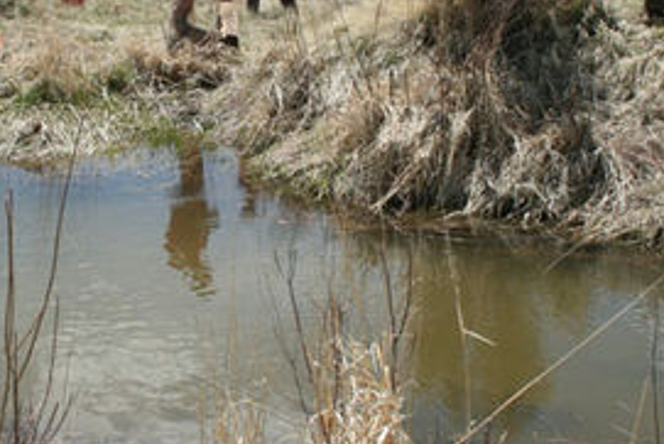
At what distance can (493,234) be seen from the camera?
7932 millimetres

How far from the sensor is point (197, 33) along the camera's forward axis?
1157 cm

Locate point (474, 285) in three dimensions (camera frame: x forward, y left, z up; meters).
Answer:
(7.05, -0.85, -0.38)

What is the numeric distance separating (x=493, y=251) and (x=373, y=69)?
7.70 feet

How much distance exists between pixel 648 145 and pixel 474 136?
1.23m

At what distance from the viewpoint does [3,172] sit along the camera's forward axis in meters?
9.20

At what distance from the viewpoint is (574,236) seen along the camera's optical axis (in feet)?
25.7

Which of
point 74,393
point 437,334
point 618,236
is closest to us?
point 74,393

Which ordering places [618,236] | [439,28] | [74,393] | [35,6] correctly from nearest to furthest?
1. [74,393]
2. [618,236]
3. [439,28]
4. [35,6]

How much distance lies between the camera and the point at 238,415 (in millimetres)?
4682

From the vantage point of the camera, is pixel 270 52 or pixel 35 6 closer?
pixel 270 52

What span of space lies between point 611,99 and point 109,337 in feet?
14.9

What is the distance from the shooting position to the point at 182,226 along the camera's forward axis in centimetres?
795

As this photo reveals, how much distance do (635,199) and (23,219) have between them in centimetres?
421

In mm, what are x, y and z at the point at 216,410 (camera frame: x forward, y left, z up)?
(5146, 517, -840)

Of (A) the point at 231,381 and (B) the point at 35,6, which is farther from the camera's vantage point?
(B) the point at 35,6

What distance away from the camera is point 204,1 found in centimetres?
1357

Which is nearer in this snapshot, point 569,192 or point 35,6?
point 569,192

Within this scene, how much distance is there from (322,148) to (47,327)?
3.47 metres

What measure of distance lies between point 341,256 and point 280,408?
7.70 feet

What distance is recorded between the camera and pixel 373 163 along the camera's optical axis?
8.56 metres

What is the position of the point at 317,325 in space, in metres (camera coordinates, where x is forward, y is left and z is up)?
(6.09, 0.08, -0.54)

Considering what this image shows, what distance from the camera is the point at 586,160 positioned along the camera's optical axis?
326 inches
